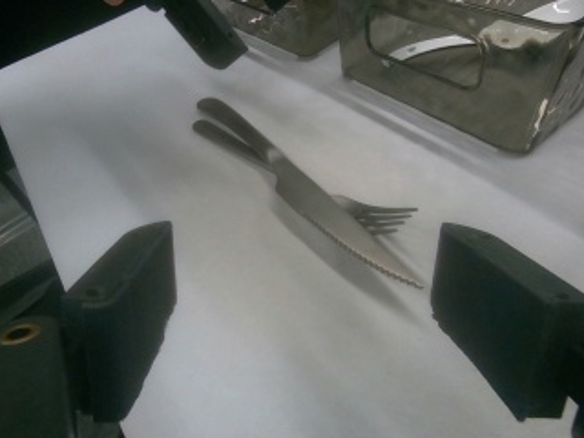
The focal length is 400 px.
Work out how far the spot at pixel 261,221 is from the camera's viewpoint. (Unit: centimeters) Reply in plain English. From the viewpoint of this photo, the spot at pixel 261,221 is 23.1 centimeters away.
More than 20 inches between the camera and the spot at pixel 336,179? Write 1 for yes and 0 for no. 0
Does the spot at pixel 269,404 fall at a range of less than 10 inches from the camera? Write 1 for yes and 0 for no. 1
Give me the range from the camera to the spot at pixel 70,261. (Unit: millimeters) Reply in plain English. The z-distance from the camera to the spot at pixel 70,261 is 235 millimeters.
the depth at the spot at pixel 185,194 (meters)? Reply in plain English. From the viewpoint of this photo, the spot at pixel 185,194 is 0.256 meters away.
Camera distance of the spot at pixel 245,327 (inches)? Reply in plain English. Looking through the camera, the spot at pixel 245,327 is about 7.5 inches away.
